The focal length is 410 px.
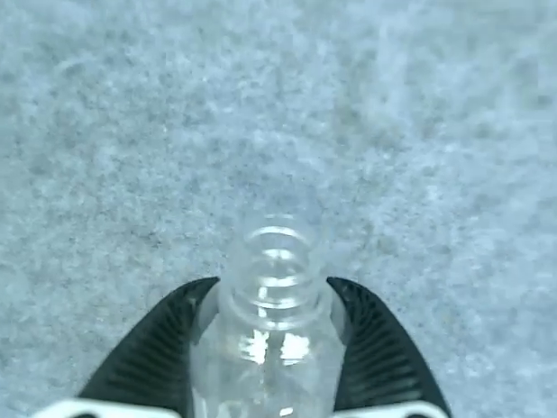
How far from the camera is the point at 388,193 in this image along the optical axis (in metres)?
0.13

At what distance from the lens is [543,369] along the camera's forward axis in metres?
0.16

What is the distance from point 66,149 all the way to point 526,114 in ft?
0.45

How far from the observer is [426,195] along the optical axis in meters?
0.13

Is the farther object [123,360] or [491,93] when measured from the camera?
[491,93]

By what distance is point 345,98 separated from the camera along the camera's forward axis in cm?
11.5

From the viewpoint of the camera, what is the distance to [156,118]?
122mm

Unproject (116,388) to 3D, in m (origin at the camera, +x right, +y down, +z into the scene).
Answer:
(-0.030, 0.033, 0.076)

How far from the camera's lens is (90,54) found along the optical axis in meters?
0.12

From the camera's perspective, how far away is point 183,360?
88 millimetres

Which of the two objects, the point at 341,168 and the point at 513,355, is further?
the point at 513,355

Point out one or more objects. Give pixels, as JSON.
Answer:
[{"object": "uncapped clear bottle", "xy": [276, 256]}]

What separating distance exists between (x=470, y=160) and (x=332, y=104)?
0.149ft

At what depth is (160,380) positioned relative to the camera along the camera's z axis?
0.08 meters

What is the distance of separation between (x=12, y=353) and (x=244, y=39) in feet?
0.51

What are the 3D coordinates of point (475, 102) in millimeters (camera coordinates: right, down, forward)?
(55, -30, 114)

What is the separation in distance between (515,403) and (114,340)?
0.537ft

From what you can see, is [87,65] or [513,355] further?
[513,355]
